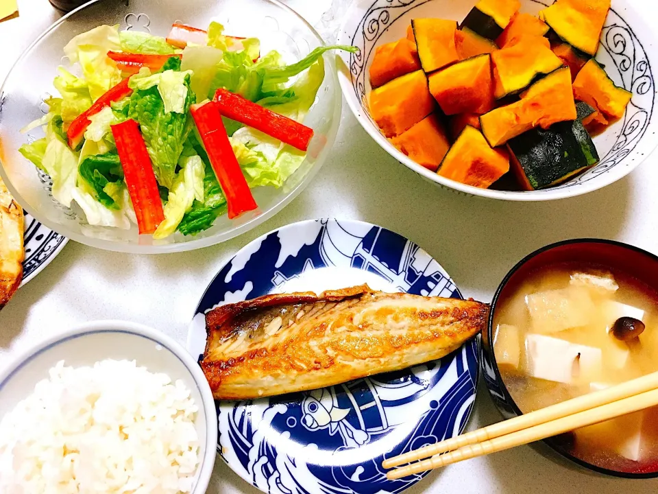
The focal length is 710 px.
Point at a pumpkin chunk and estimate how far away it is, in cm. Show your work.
Location: (532, 109)
Opposite edges: (484, 136), (571, 87)
Apparent size = sqrt((571 - 484)^2 + (136 - 87)^2) = 100 px
Actual size ≈ 5.1 cm
Distance from the camera = focal length * actual size / apparent size = 710 * 5.1 / 100 = 36.2 cm
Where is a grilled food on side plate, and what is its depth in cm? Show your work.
Location: (328, 339)
Opposite edges: (205, 355), (486, 316)
Apparent size = sqrt((486 - 205)^2 + (355 - 316)^2) = 284 px
Actual size ≈ 14.8 cm
Distance from the camera = focal length * actual size / apparent size = 710 * 14.8 / 284 = 37.0 cm
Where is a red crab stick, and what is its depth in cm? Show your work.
Location: (223, 159)
Opposite edges: (201, 104), (244, 211)
Apparent size = sqrt((244 - 201)^2 + (211 - 104)^2) = 115 px
Actual size ≈ 6.4 cm
Distance from the camera = focal length * actual size / apparent size = 710 * 6.4 / 115 = 39.5 cm
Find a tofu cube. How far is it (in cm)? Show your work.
Location: (562, 360)
Opposite edges: (528, 352), (602, 369)
Apparent size = sqrt((602 - 528)^2 + (369 - 352)^2) = 76 px
Actual size ≈ 3.8 cm
Distance from the camera = focal length * actual size / apparent size = 710 * 3.8 / 76 = 35.5 cm
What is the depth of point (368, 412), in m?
0.380
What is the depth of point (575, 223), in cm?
42.4
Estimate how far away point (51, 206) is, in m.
0.400
